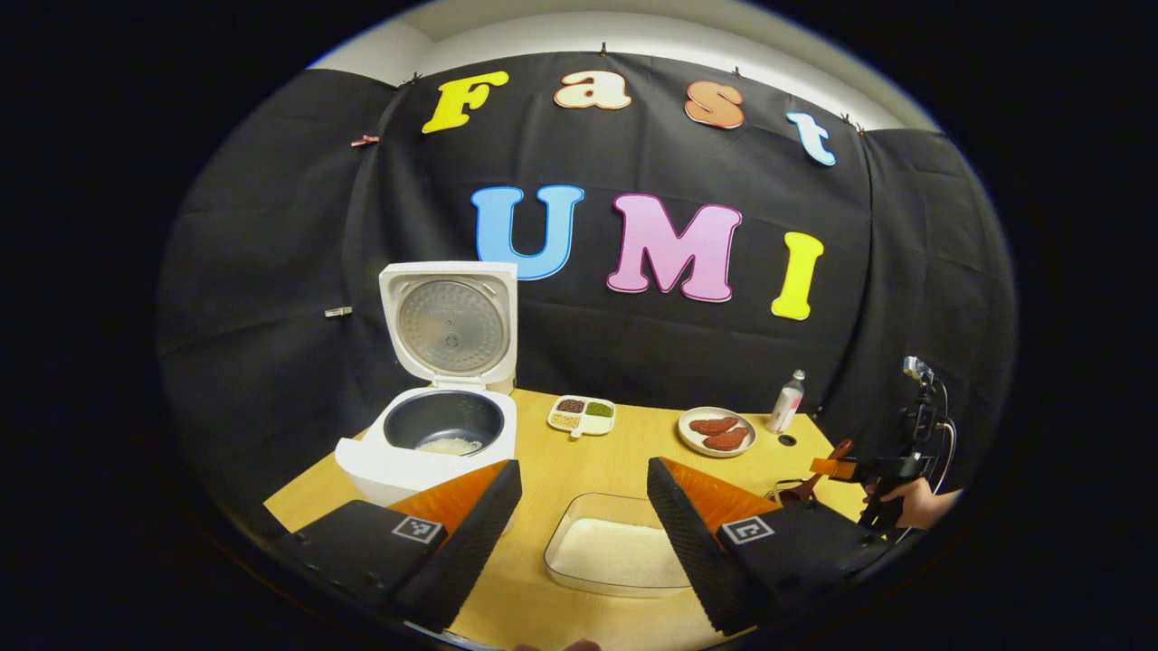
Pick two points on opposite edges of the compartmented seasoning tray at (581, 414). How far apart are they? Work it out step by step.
True size ≈ 16.2 cm
Opposite edges: (549, 412), (613, 423)
Size in pixels = sqrt((613 - 549)^2 + (423 - 412)^2) = 65 px
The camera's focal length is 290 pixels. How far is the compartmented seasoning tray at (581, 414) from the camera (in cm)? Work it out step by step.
Distance = focal length * true size / size in pixels = 290 * 16.2 / 65 = 72.3 cm
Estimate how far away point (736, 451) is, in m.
0.519
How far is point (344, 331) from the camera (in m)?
0.778
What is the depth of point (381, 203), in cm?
75.3
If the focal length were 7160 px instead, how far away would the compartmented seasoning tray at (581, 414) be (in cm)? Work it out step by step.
Distance = focal length * true size / size in pixels = 7160 * 16.2 / 65 = 1784.5 cm
